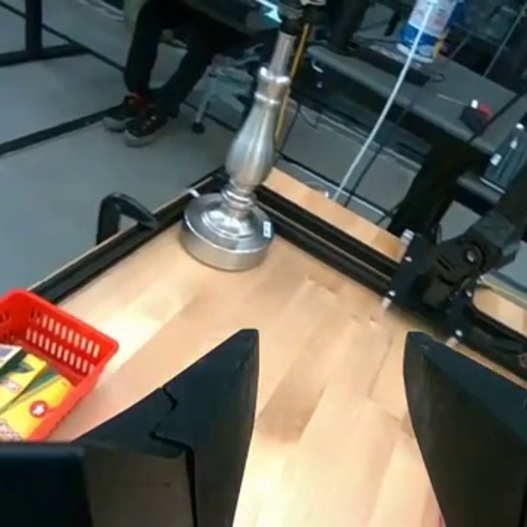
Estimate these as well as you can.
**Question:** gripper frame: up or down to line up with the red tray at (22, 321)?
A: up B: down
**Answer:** B

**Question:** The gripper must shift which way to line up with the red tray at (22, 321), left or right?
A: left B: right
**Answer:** A

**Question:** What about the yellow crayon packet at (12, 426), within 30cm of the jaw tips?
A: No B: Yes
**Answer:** A

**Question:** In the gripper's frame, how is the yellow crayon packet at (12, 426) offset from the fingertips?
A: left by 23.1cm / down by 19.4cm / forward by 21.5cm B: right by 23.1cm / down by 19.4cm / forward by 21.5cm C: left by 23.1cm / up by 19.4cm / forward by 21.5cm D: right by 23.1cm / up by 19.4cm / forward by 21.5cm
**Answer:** A

